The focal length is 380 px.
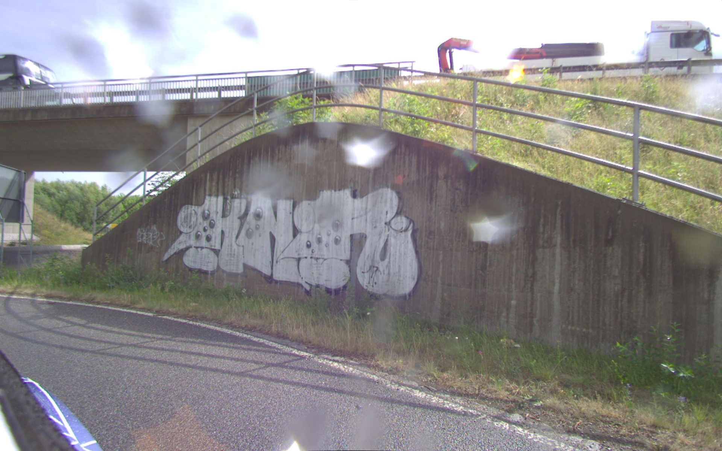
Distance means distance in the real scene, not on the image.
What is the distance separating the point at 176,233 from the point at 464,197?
7.52 m

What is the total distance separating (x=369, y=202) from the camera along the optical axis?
22.8ft

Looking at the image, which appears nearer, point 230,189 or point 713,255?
point 713,255

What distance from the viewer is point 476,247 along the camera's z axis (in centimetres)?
564

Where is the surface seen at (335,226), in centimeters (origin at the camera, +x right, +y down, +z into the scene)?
(-40, 5, 740)

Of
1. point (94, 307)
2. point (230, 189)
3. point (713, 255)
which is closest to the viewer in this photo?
point (713, 255)

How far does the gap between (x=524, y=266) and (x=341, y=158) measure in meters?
3.89

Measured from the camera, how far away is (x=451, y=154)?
6.02m

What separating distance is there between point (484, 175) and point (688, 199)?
2.82 m

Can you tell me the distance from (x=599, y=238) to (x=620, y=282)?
21.1 inches

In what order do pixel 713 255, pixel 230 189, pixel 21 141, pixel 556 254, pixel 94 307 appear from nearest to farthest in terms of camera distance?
pixel 713 255 → pixel 556 254 → pixel 94 307 → pixel 230 189 → pixel 21 141

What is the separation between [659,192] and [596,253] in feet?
5.39

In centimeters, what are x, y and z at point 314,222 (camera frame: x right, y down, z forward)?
(-83, -3, 771)

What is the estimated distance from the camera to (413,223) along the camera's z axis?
639cm

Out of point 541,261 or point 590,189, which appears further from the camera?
point 541,261

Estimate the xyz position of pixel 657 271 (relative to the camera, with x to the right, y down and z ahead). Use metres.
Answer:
(3.39, 0.52, 4.21)

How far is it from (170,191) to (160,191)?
1538 mm

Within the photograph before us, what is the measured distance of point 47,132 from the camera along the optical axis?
17240 millimetres

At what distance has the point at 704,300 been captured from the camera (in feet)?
13.0

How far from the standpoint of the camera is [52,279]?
10.5m

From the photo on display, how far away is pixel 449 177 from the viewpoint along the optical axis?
6.03 meters

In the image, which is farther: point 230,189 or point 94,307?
point 230,189

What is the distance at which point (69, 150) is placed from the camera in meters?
18.2
